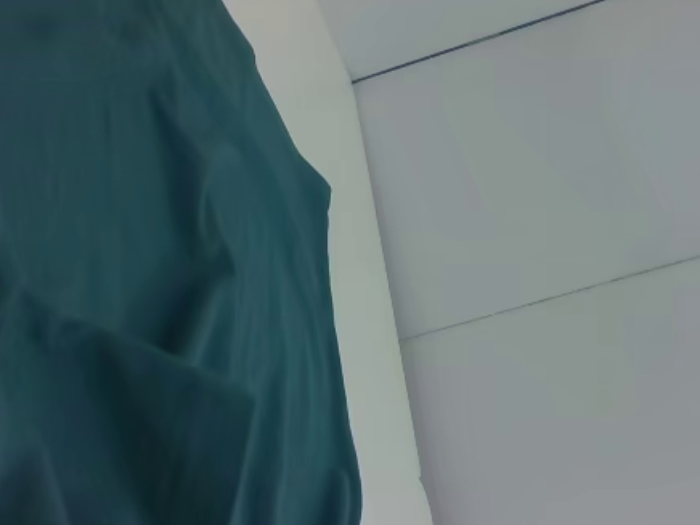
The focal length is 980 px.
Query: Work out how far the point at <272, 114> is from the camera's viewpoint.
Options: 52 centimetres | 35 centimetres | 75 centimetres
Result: 75 centimetres
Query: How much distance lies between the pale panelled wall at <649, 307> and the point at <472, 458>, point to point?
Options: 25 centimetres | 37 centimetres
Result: 25 centimetres
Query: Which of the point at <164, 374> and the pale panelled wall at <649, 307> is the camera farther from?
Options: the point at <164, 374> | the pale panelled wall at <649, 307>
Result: the pale panelled wall at <649, 307>
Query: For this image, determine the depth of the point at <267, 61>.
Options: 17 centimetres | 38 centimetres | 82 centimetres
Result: 82 centimetres
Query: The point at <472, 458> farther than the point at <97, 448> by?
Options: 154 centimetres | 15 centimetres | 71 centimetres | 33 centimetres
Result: 71 centimetres
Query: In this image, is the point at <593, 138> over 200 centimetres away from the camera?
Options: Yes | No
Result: No
